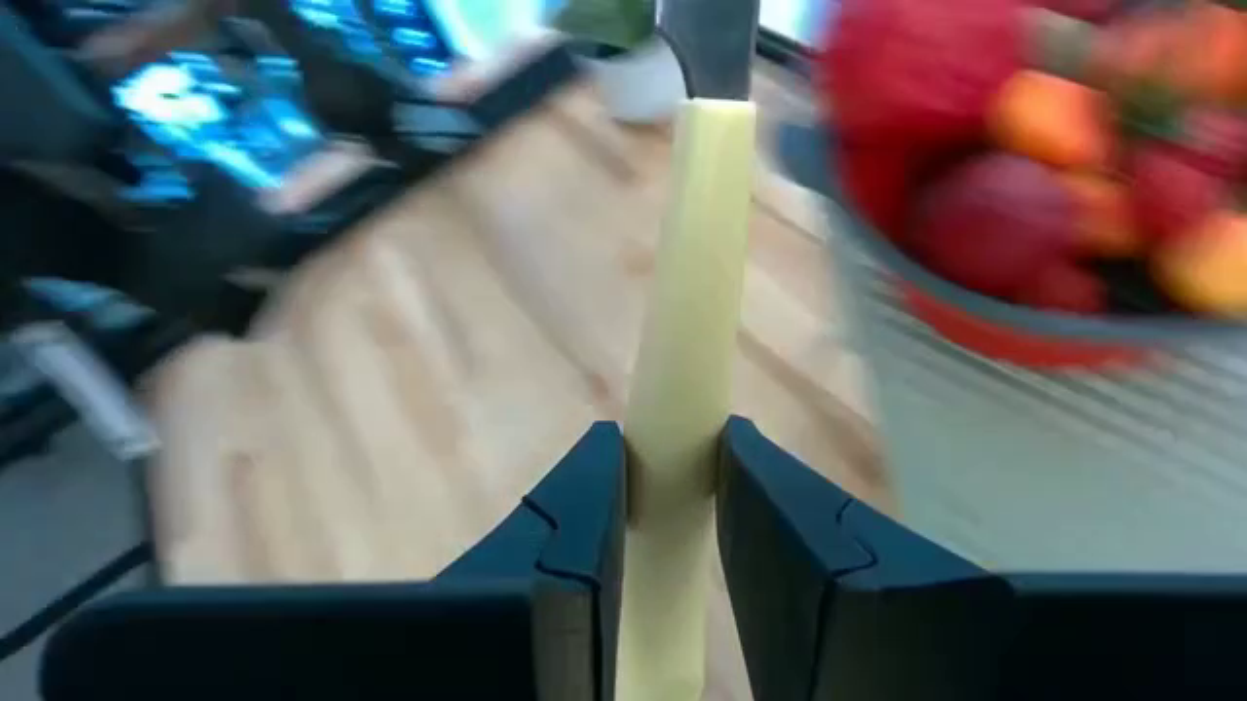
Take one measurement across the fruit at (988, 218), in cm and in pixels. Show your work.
Real size ≈ 4.3 cm
Opposite edges: (956, 170), (1028, 277)
Size in pixels = √((1028 − 956)² + (277 − 170)²) = 129 px
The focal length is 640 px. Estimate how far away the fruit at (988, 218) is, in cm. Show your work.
Depth = focal length × real size ÷ size in pixels = 640 × 4.3 ÷ 129 = 21.3 cm
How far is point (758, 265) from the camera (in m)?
0.516
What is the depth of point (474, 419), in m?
0.516
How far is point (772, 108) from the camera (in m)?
0.613
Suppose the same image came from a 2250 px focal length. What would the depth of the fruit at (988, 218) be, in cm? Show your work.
Depth = focal length × real size ÷ size in pixels = 2250 × 4.3 ÷ 129 = 75.0 cm
